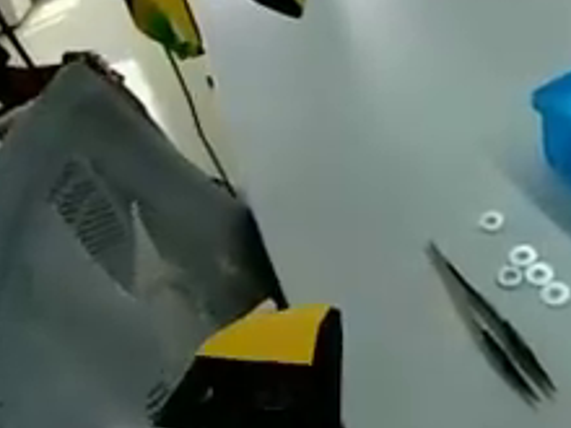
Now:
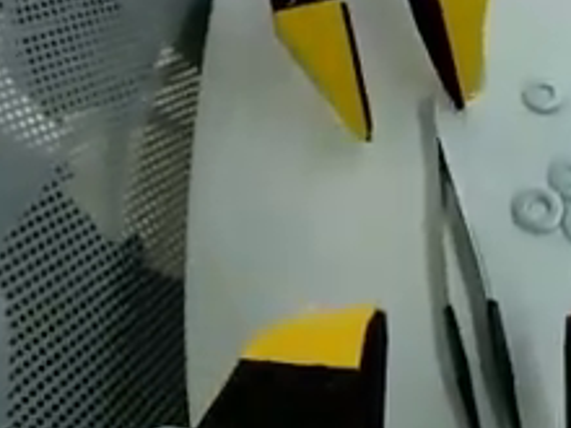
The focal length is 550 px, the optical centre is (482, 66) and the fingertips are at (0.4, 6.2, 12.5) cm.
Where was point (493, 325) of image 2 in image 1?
[510, 334]
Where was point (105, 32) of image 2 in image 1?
[185, 252]
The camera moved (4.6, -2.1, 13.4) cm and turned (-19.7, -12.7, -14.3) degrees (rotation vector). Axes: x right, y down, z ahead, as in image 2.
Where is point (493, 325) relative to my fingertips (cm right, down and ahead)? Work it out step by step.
In image 1: (510, 334)
Lens distortion: too large to triangulate
Depth ≈ 13.9 cm
Right of the camera ≈ 0.3 cm
Down from the camera ≈ 7.1 cm
Offset = (right, down, depth) − fingertips = (0.3, 7.1, 13.9) − (0.4, 6.2, 12.5) = (-0.1, 0.9, 1.4) cm
Between the fingers? maybe
